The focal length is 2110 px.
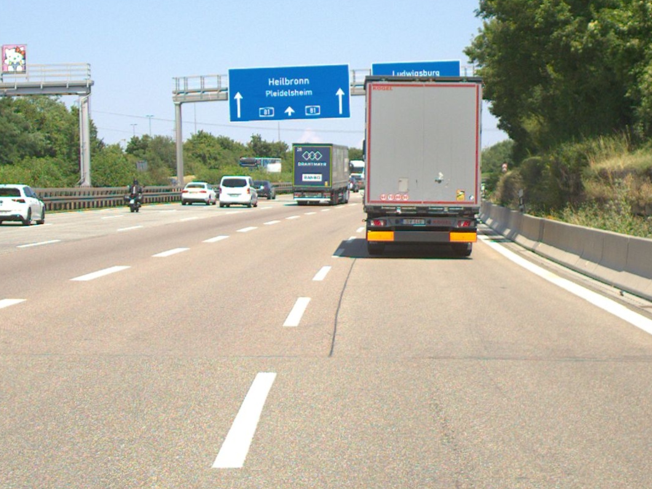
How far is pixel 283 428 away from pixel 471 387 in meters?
3.22

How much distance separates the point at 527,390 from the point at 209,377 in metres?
2.69

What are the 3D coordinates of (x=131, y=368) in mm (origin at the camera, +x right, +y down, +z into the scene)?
(-1688, 1064, 18210)

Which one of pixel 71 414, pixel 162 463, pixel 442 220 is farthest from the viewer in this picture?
pixel 442 220

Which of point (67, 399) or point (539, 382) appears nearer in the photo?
point (67, 399)

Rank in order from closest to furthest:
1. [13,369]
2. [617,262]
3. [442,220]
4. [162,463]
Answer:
[162,463] → [13,369] → [617,262] → [442,220]

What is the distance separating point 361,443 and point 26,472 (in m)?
2.40

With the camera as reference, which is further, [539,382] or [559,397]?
[539,382]

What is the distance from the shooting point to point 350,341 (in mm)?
21817

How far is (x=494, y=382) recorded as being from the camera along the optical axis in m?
17.3

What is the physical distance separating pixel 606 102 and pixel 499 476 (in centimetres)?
5759

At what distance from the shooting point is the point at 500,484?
11392 millimetres

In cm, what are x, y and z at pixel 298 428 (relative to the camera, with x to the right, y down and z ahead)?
(-18, 120, 1384)

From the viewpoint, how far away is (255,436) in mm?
13357

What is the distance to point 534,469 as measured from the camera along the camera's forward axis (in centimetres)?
1195

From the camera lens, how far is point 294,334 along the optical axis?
2249 cm

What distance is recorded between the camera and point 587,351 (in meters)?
20.5

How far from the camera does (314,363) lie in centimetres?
1895

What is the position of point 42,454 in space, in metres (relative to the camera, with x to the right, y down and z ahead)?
(-1.66, 1.23, 12.35)

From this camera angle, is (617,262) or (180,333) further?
(617,262)

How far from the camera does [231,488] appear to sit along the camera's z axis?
434 inches

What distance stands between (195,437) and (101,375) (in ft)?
14.2

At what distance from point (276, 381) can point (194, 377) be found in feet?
2.62
